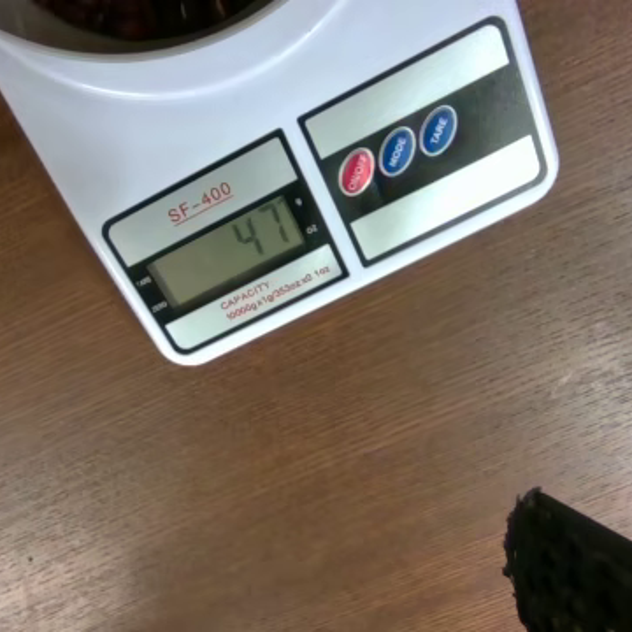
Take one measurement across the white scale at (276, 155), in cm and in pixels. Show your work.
True size ≈ 16.5 cm
Edge pixels: (55, 182), (552, 182)
Size in the image = 552 - 55 = 497 px
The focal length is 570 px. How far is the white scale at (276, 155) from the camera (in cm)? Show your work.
Depth = focal length · true size / size in the image = 570 · 16.5 / 497 = 18.9 cm
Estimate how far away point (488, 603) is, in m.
0.256
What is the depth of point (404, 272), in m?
0.216
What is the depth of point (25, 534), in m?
0.250
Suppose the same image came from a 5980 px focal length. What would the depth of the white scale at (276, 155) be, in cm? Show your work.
Depth = focal length · true size / size in the image = 5980 · 16.5 / 497 = 198.5 cm
